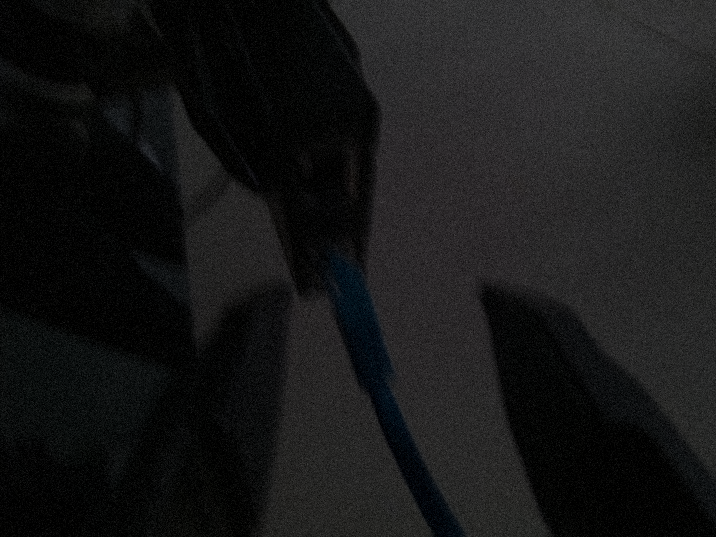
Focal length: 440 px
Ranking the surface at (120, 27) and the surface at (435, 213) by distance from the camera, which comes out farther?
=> the surface at (435, 213)
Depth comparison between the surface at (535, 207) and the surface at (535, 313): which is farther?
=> the surface at (535, 207)
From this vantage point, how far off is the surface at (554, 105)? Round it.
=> about 31 cm
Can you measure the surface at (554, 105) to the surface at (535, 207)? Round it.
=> about 9 cm
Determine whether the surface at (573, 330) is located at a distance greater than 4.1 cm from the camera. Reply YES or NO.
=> YES
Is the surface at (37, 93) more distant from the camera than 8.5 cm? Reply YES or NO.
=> YES
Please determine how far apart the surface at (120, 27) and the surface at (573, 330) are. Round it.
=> about 20 cm
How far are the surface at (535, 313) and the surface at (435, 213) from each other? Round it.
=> about 22 cm
